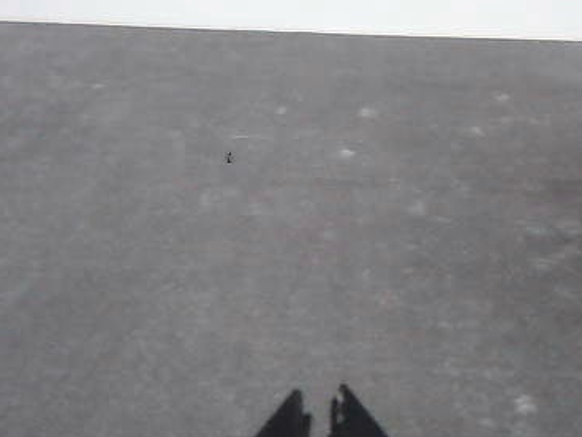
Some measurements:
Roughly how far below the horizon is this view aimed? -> Roughly 31°
